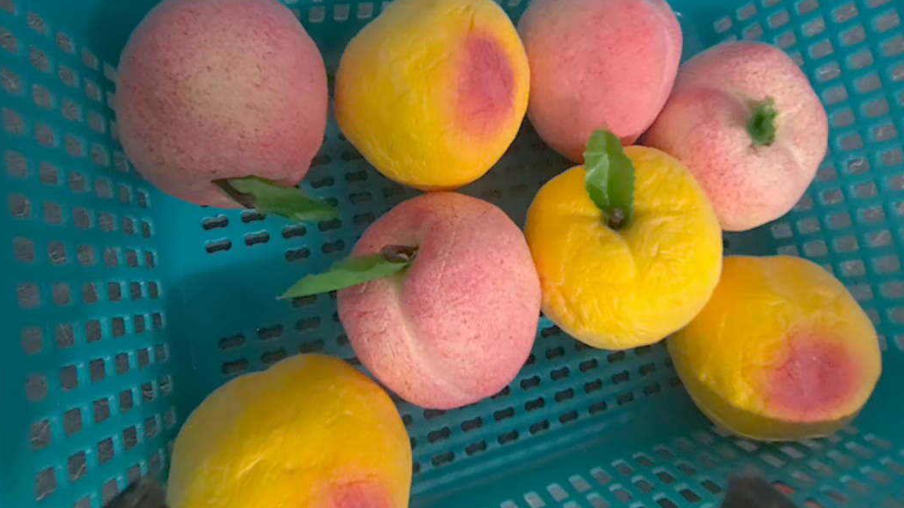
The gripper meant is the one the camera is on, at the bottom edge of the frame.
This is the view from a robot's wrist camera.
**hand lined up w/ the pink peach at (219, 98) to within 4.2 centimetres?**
Nope.

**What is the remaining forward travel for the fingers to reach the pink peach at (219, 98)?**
Approximately 105 millimetres.

